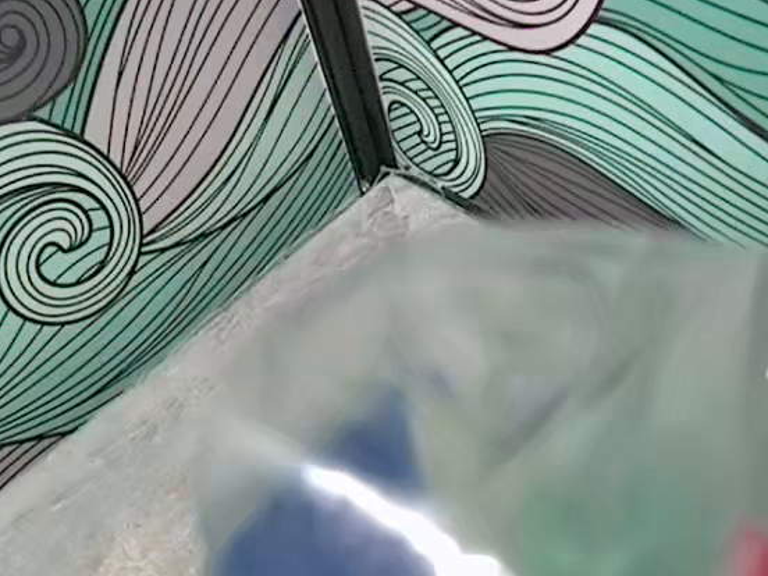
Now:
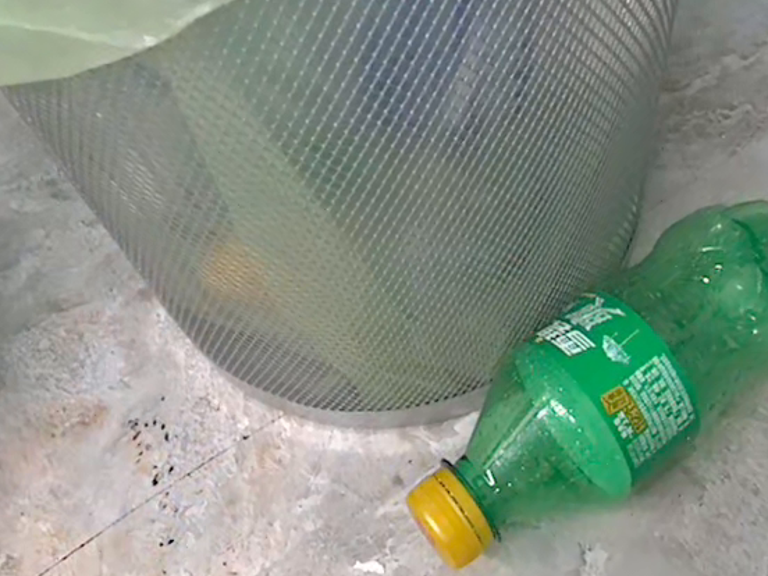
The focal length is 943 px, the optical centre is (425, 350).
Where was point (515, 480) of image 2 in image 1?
out of view
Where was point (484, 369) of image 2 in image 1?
out of view
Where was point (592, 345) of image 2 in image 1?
out of view
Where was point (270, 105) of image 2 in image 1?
out of view
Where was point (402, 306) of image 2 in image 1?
out of view
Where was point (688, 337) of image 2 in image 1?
out of view
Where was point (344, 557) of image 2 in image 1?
out of view
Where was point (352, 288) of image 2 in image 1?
out of view
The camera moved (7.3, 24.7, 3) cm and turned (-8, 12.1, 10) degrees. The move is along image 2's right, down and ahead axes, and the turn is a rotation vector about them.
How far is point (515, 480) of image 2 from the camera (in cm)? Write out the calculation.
Same point in image 1: out of view, so can't triangulate
Estimated depth ≈ 30.8 cm
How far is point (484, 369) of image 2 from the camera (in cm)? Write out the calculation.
Same point in image 1: out of view, so can't triangulate
Estimated depth ≈ 34.8 cm
